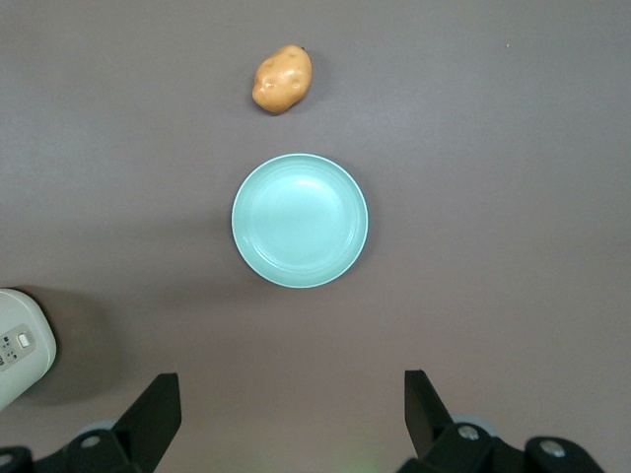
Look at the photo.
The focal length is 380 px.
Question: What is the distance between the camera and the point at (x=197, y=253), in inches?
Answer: Close to 23.2 inches.

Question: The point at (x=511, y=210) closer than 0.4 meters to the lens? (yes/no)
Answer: no

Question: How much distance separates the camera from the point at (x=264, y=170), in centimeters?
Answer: Maybe 54.8 centimeters.

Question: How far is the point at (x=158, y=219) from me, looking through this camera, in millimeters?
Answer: 578 millimeters, roughly.

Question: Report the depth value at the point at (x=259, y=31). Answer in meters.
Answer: About 0.530 meters.

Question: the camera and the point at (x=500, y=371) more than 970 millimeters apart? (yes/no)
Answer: no

